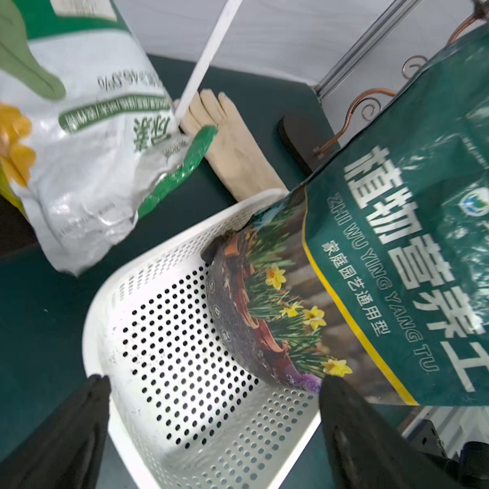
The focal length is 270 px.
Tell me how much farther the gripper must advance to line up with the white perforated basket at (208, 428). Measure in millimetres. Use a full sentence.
To be level with the white perforated basket at (208, 428), the gripper must still advance 129 millimetres.
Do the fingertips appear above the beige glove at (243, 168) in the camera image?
No.
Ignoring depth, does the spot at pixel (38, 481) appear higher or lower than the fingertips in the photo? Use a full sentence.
In the photo, the spot at pixel (38, 481) appears lower than the fingertips.
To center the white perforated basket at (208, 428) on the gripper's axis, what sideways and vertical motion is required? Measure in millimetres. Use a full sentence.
In the gripper's frame, pointing the fingers straight at the white perforated basket at (208, 428) calls for a shift of 9 millimetres to the left and 243 millimetres down.
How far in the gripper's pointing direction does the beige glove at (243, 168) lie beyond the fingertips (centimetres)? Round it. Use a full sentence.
The axial distance from the jaws to the beige glove at (243, 168) is 41 centimetres.
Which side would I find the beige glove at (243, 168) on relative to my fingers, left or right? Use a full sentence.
To line up with the beige glove at (243, 168), the gripper must shift right.
